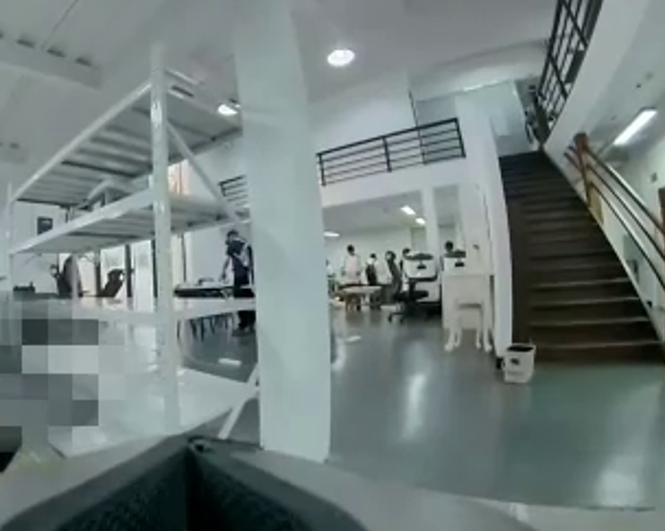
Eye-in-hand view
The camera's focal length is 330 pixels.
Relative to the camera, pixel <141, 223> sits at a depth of 143 cm.
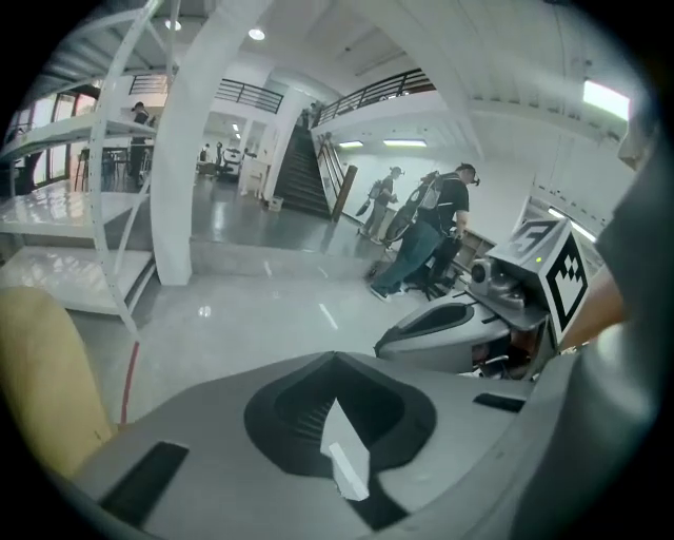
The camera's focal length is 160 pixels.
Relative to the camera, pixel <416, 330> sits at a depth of 14 cm.
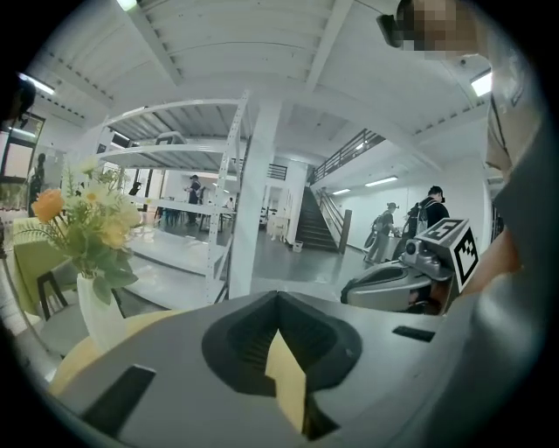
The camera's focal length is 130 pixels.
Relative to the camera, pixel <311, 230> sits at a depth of 418 cm.
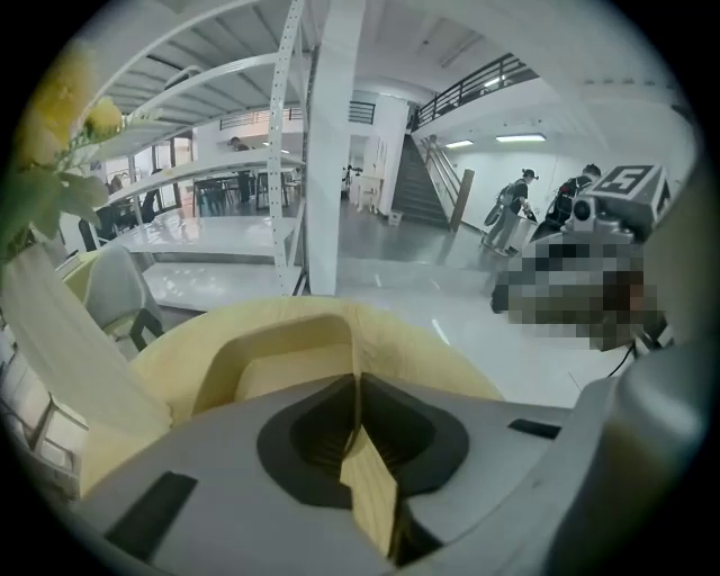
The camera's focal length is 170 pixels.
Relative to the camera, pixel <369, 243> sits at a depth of 184 cm.
